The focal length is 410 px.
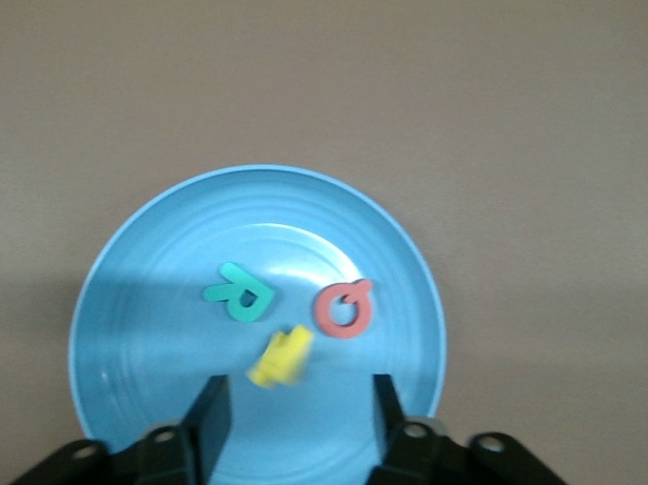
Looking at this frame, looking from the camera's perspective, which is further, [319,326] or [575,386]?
[575,386]

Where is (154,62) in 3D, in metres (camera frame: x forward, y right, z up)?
(0.249, -0.104, 0.110)

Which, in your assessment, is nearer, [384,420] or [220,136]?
[384,420]

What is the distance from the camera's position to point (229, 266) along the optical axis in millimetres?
232

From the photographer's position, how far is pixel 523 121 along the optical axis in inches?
10.50

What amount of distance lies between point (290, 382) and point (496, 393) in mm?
129

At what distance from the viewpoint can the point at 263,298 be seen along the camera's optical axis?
23.1 centimetres

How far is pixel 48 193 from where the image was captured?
237mm

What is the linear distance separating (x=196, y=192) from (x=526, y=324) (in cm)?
21.6

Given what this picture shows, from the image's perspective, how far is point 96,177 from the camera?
24.0 cm

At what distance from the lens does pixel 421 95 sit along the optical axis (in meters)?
0.26

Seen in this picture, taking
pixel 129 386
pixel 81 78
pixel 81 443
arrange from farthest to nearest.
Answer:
pixel 81 78
pixel 129 386
pixel 81 443

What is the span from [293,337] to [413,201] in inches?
4.38

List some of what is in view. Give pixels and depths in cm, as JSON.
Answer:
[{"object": "blue plate", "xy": [148, 338], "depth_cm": 22.9}]

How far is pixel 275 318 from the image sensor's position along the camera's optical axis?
238mm

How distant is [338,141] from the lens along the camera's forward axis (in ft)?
0.84

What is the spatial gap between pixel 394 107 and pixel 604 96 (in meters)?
0.15

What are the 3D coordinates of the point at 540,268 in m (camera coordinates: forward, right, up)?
(0.260, 0.139, -0.017)
